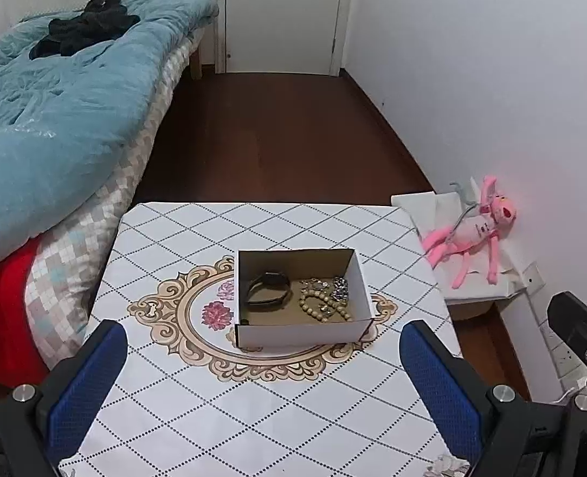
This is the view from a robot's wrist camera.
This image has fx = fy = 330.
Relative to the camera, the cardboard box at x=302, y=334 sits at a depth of 16.6 in.
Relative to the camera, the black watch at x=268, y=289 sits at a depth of 20.0 in.
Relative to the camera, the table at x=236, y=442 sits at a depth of 13.8 in.
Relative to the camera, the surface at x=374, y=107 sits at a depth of 73.0 in.
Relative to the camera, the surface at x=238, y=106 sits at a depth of 71.8 in.
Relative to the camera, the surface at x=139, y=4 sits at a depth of 53.7 in.
